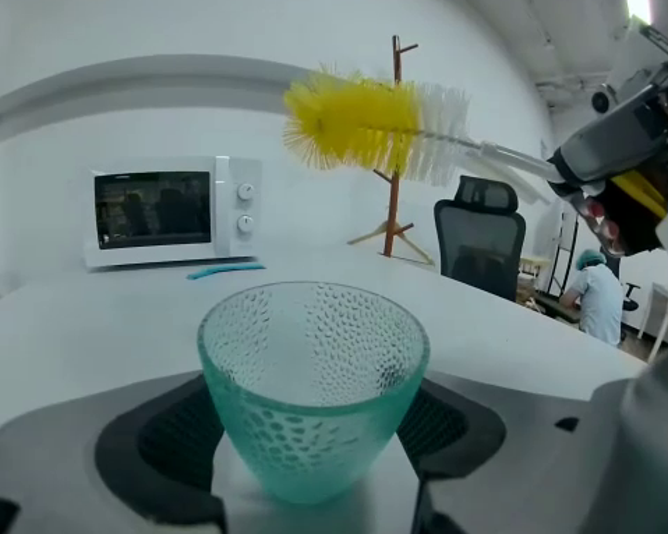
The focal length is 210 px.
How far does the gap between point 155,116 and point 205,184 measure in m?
0.596

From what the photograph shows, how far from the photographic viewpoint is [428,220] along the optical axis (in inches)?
49.69

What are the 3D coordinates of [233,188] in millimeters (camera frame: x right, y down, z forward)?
(-222, -177, 423)

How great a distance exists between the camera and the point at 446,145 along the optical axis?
9.3 centimetres

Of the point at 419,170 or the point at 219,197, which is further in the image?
the point at 219,197

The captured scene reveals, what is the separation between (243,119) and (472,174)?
1.597m

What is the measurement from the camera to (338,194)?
96.1 cm

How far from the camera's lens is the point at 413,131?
0.096 meters

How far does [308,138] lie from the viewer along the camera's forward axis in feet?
0.418

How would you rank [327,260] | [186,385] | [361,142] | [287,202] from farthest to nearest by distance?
[287,202], [327,260], [361,142], [186,385]

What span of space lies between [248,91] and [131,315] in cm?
93.9

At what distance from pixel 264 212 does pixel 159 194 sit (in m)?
0.495

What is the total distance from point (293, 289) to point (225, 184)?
43.0cm

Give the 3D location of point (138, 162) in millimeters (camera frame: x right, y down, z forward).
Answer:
(-398, -222, 302)

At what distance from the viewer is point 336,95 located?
0.102 metres

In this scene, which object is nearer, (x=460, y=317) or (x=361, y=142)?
(x=361, y=142)

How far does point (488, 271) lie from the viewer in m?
0.924

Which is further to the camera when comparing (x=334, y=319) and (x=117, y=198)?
(x=117, y=198)

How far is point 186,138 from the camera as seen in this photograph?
625mm

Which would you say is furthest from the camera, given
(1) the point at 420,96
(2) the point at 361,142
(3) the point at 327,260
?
(3) the point at 327,260

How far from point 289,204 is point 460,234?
0.816 metres

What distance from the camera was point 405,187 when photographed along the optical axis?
112.8 cm

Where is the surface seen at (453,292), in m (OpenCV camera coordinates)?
(0.245, 0.050, 0.405)
